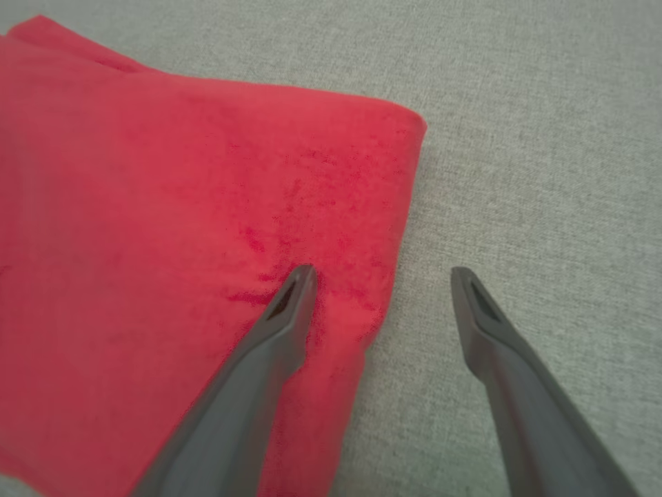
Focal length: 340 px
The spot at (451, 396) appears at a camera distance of 10.7 centimeters.
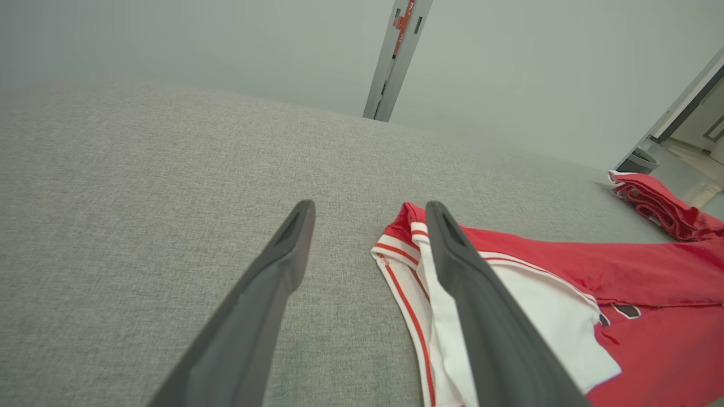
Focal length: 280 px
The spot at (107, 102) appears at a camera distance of 28.7 centimeters.
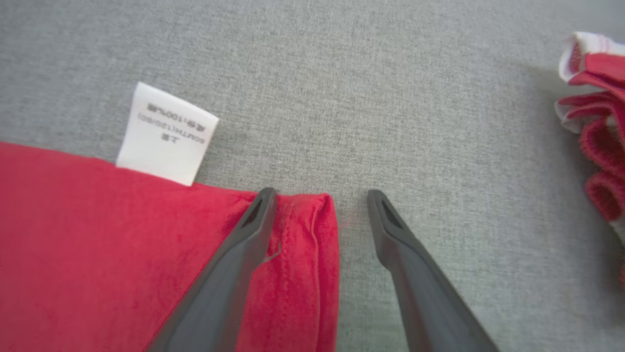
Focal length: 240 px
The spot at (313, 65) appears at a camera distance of 12.0 centimeters.
